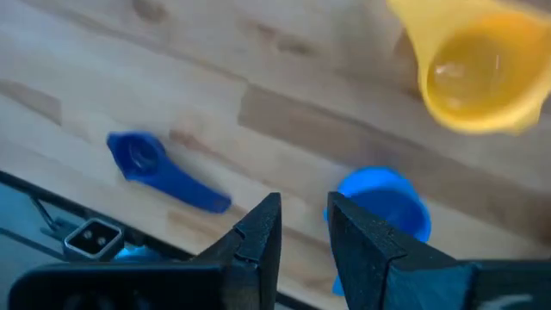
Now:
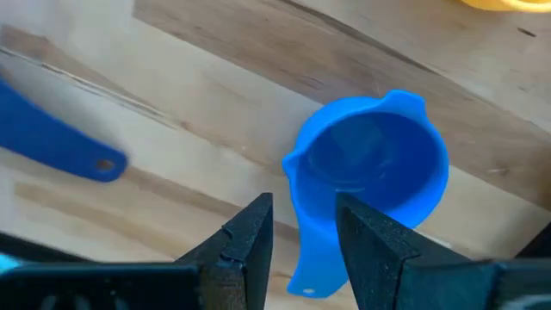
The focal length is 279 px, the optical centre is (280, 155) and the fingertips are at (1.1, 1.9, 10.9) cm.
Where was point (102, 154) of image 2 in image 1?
[218, 198]
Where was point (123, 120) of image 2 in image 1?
[229, 178]
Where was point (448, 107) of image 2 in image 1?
[446, 173]
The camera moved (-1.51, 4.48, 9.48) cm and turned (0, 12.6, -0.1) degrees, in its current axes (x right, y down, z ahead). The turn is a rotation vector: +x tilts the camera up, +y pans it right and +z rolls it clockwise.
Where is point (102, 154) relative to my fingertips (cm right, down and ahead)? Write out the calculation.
In image 1: (218, 198)
Lens distortion: small
Without the rotation = (218, 198) rotated by (0, -12.6, 0.1) degrees = (149, 201)
Shift in x = 149 − 102 = 47 px
Pixels from centre = 149 − 280 = -131 px
Depth = (focal length × move right − pixels from centre × move ahead) ÷ shift = (279 × (-1.51) − (-131) × 9.48) ÷ 47 = (-421.29 − (-1241.88)) ÷ 47 = 820.59 ÷ 47 = 17.5 cm
Right of the camera = (x − centre x) × depth ÷ focal length = (102 − 280) × 17.5 ÷ 279 = -11.2 cm
Down from the camera = (y − centre y) × depth ÷ focal length = (154 − 155) × 17.5 ÷ 279 = -0.1 cm
Offset = (right, down, depth) − fingertips = (-11.2, -0.1, 17.5) − (1.1, 1.9, 10.9) = (-12.3, -2.0, 6.6) cm
Between the fingers? no
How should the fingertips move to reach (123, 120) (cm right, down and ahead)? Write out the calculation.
In image 1: (229, 178)
Lens distortion: small
Without the rotation = (229, 178) rotated by (0, -12.6, 0.1) degrees = (162, 179)
Shift in y = 179 − 120 = 59 px
Pixels from centre = 179 − 155 = 24 px
Depth = (focal length × move down − pixels from centre × move ahead) ÷ shift = (279 × 4.48 − 24 × 9.48) ÷ 59 = (1249.92 − 227.52) ÷ 59 = 1022.4 ÷ 59 = 17.3 cm
Right of the camera = (x − centre x) × depth ÷ focal length = (123 − 280) × 17.3 ÷ 279 = -9.7 cm
Down from the camera = (y − centre y) × depth ÷ focal length = (120 − 155) × 17.3 ÷ 279 = -2.2 cm
Offset = (right, down, depth) − fingertips = (-9.7, -2.2, 17.3) − (1.1, 1.9, 10.9) = (-10.8, -4.1, 6.4) cm
Between the fingers? no
